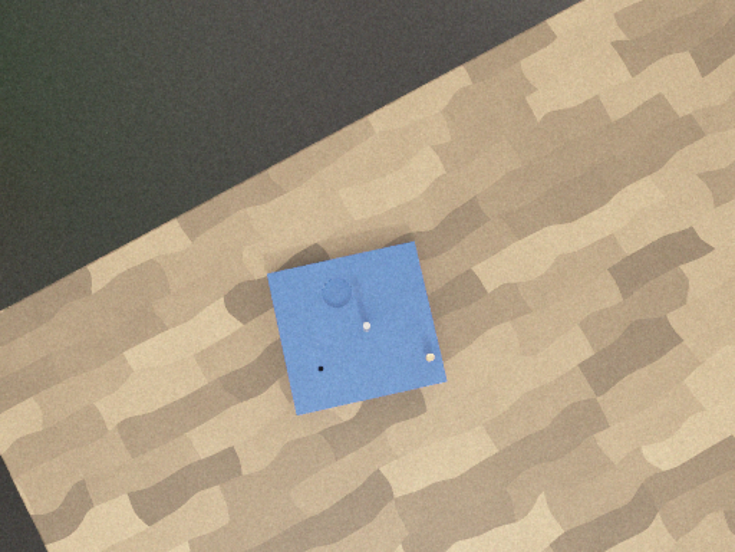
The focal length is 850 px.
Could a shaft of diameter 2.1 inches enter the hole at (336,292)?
no

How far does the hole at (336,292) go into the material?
0.2 inches

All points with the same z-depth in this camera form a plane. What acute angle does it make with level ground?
7 deg

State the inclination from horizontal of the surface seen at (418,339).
0 deg

